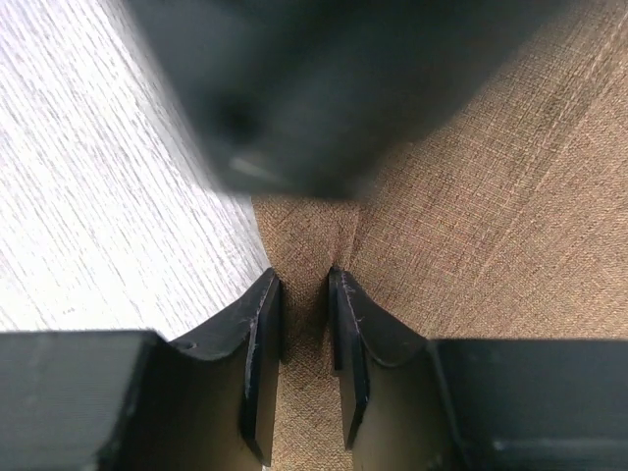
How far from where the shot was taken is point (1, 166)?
0.15 meters

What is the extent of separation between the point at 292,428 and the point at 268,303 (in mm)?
83

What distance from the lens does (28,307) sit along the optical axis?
157 millimetres

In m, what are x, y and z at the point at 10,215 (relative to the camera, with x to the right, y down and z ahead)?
(-0.121, -0.008, 0.151)

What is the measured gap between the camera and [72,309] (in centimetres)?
15.7

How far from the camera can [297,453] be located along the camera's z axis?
0.536 feet

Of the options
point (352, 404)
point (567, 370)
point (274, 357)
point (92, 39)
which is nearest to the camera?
point (567, 370)

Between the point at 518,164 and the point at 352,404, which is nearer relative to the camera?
the point at 352,404

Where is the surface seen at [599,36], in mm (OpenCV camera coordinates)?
(106, -74, 142)

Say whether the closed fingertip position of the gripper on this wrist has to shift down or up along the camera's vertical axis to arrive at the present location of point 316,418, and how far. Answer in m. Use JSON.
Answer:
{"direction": "down", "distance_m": 0.059}

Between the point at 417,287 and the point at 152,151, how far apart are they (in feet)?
0.39

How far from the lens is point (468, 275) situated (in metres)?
0.15

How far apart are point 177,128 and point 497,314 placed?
148 millimetres

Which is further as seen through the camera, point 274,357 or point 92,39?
point 92,39

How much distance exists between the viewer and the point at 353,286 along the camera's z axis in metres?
0.13

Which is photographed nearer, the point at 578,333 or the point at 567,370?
the point at 567,370

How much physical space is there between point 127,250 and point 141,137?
1.78 inches

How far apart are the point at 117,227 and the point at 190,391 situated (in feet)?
0.40

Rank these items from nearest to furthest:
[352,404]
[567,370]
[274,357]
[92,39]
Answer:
[567,370]
[352,404]
[274,357]
[92,39]

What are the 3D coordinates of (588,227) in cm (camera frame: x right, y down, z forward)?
(11.0, -0.3, 15.3)

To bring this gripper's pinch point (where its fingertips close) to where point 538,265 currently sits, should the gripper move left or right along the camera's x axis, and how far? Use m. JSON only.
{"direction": "right", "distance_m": 0.093}

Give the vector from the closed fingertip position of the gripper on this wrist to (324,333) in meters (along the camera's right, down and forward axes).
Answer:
(0.006, 0.021, 0.003)

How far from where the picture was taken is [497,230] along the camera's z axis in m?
0.15

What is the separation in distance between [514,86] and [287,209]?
0.10 m

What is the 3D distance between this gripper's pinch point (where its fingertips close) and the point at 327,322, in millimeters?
18

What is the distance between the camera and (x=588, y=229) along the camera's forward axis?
0.15 metres

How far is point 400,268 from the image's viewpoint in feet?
0.50
